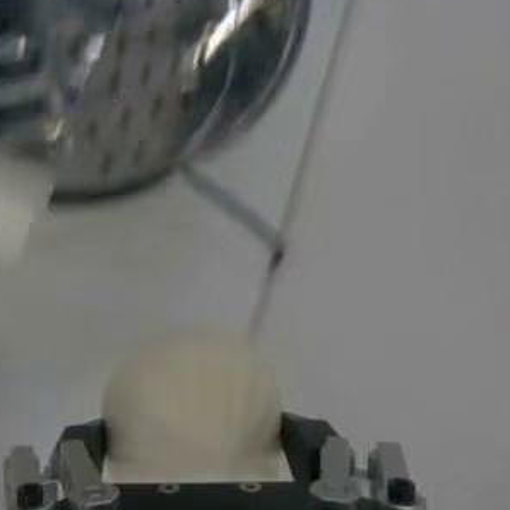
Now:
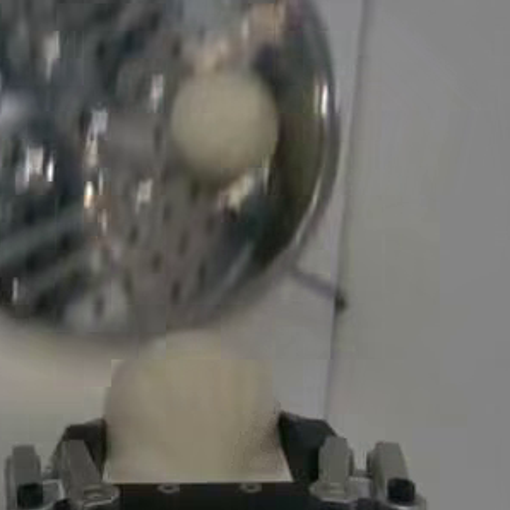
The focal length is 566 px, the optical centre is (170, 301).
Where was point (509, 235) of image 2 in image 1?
[449, 222]
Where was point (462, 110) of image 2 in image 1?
[425, 90]
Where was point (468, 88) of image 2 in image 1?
[433, 71]
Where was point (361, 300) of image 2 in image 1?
[299, 253]
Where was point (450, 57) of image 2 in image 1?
[421, 36]
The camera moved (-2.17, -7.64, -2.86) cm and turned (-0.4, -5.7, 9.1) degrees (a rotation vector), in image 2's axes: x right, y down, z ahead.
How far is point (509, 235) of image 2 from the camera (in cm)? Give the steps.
In image 1: (449, 222)
Lens distortion: small
Without the rotation = (449, 222) rotated by (0.4, 5.7, -9.1) degrees = (505, 163)
Parallax in y = 163 - 235 = -72 px
Pixels from centre = 163 - 301 = -138 px
Depth = (focal length * move down - pixels from centre * move ahead) / parallax = (566 * (-7.64) - (-138) * (-2.86)) / (-72) = (-4324.24 - 394.68) / (-72) = -4718.92 / (-72) = 65.5 cm
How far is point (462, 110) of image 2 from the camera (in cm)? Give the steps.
In image 1: (425, 90)
Lens distortion: small
Without the rotation = (425, 90) rotated by (0.4, 5.7, -9.1) degrees = (457, 31)
Parallax in y = 31 - 110 = -79 px
Pixels from centre = 31 - 301 = -270 px
Depth = (focal length * move down - pixels from centre * move ahead) / parallax = (566 * (-7.64) - (-270) * (-2.86)) / (-79) = (-4324.24 - 772.2) / (-79) = -5096.44 / (-79) = 64.5 cm
